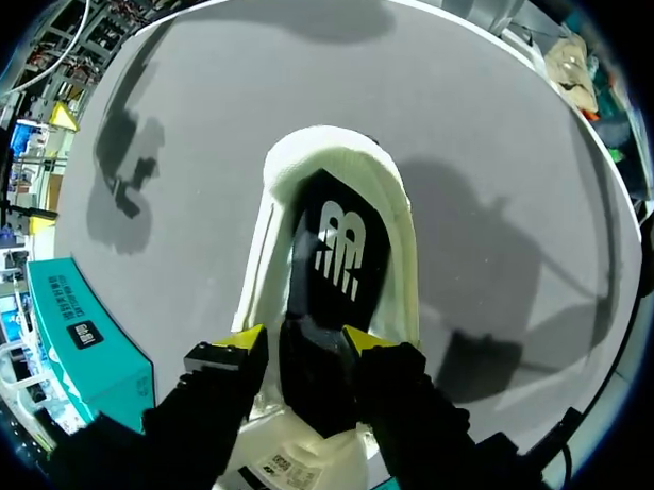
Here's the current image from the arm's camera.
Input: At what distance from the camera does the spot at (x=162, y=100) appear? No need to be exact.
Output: 8 inches
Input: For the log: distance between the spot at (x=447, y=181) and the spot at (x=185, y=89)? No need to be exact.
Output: 13 inches
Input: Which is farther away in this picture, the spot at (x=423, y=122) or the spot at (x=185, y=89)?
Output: The spot at (x=185, y=89)
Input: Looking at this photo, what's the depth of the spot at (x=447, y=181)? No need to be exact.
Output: 7 inches
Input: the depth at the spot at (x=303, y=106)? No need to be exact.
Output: 7 inches
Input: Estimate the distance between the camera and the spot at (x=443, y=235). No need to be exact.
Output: 7 inches
